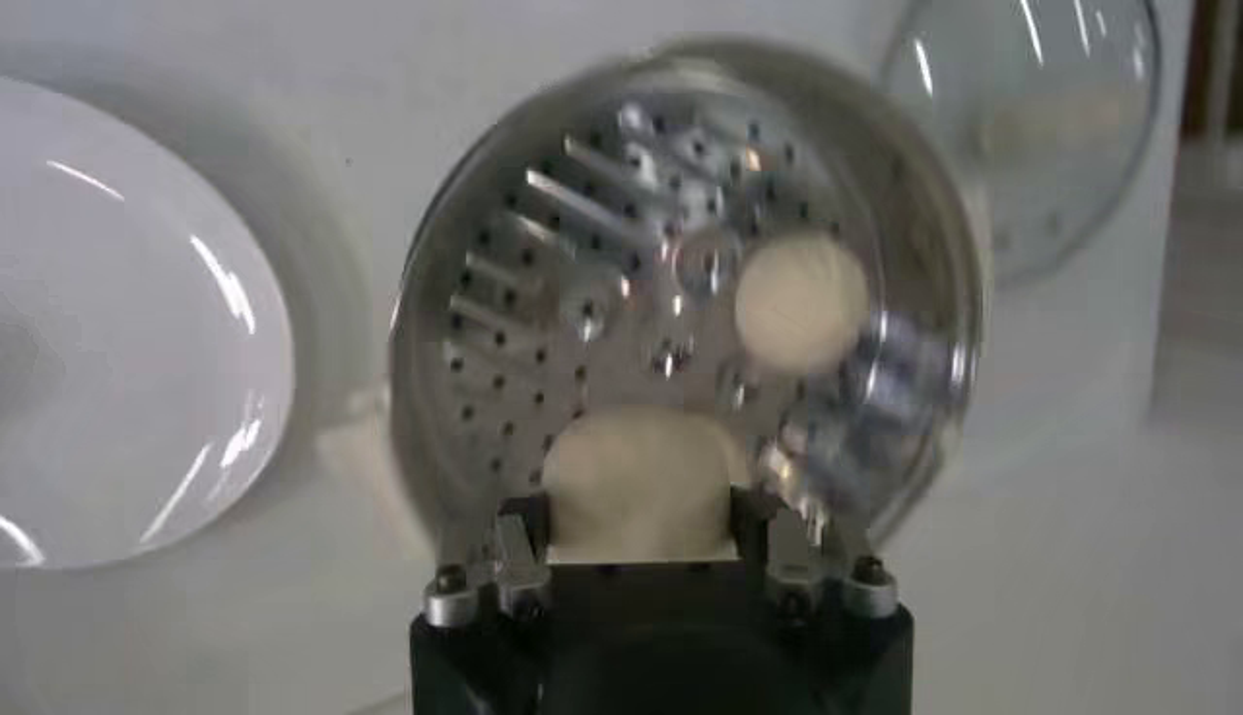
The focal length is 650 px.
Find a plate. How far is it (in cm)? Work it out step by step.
Pixel: (117, 331)
Endpoints: (147, 136), (147, 550)
Size in the image = 550 − 136 = 414 px
Real size ≈ 27.3 cm
Distance from the camera = focal length × real size / size in the image = 650 × 27.3 / 414 = 42.9 cm
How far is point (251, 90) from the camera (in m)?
0.404
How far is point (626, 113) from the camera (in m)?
0.318
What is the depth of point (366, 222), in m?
0.443
